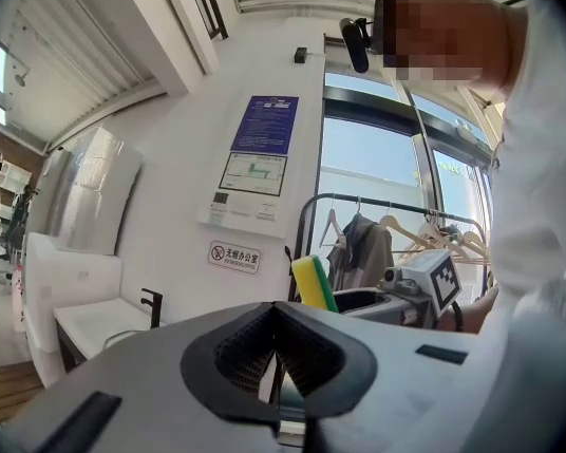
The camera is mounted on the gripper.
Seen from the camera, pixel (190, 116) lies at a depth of 89.2cm.
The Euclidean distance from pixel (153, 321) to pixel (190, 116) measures 128.8cm.
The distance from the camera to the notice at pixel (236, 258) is 69.3cm.
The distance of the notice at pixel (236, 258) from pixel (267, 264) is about 14.9cm.
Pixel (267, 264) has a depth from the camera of 67.2cm.
